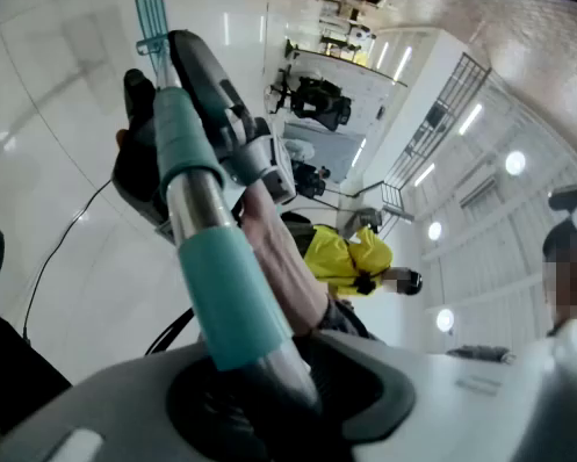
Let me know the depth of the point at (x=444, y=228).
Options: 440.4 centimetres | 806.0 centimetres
440.4 centimetres
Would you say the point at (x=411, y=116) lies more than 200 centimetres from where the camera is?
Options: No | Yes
Yes
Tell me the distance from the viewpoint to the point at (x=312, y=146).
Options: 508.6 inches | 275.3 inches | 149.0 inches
149.0 inches
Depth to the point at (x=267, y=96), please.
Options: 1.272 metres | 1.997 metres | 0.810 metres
1.997 metres
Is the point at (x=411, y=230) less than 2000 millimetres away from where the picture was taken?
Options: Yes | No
No
